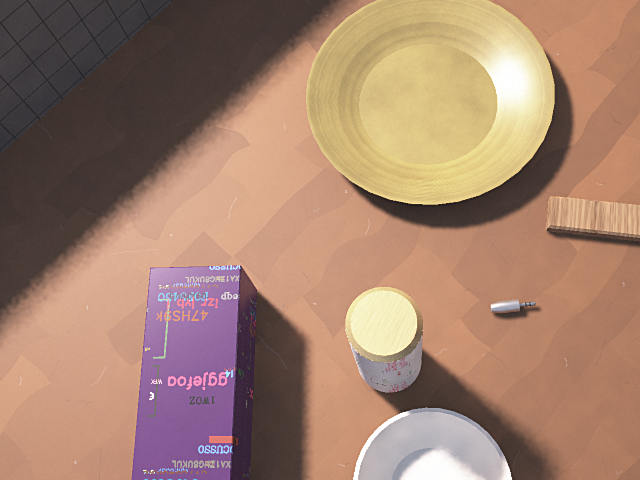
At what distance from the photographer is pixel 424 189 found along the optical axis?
683mm

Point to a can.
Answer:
(386, 338)

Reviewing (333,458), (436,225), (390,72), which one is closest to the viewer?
(333,458)

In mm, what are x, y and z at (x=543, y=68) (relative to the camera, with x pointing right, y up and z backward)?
(202, 155, -705)

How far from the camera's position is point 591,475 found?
60.4 centimetres

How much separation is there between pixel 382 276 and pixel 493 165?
139mm

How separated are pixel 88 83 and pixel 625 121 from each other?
1.697 ft

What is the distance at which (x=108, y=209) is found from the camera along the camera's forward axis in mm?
730

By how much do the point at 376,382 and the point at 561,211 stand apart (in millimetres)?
221

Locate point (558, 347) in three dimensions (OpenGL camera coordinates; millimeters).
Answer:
(196, -88, -640)

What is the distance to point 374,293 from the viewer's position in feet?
1.753

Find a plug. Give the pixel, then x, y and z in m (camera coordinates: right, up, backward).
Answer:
(509, 306), at (0.157, -0.055, -0.646)

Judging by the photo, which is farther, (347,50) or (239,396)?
(347,50)

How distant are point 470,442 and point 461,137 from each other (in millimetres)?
273

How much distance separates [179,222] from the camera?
2.354 ft

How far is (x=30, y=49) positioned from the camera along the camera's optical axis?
0.705m

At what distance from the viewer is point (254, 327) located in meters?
0.668

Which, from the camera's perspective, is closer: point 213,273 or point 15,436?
point 213,273

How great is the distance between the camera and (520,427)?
622mm
